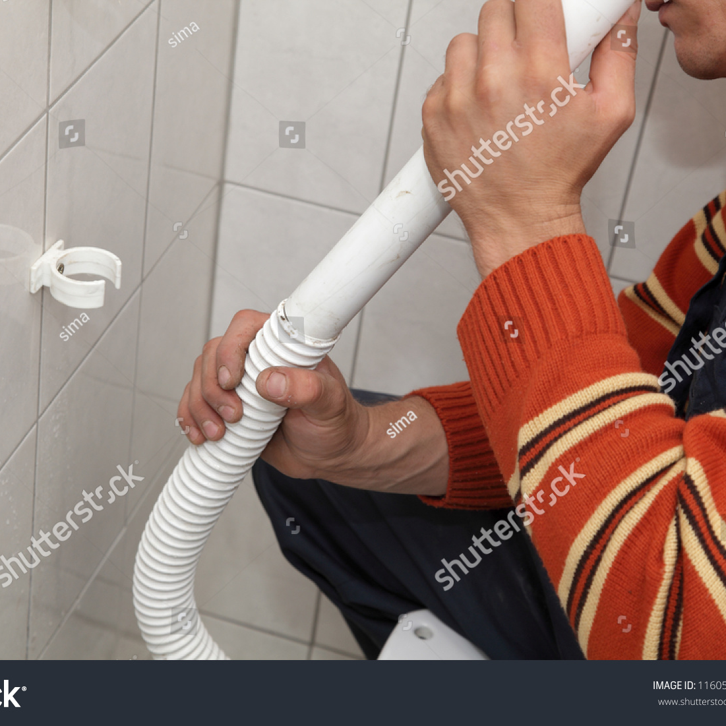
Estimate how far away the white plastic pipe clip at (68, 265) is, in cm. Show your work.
Endpoints: (30, 274), (121, 274)
True size ≈ 7.6 cm
Size in pixels = 121 - 30 = 91 px
Focal length ≈ 930 px
Depth = focal length × true size / size in pixels = 930 × 7.6 / 91 = 77.7 cm
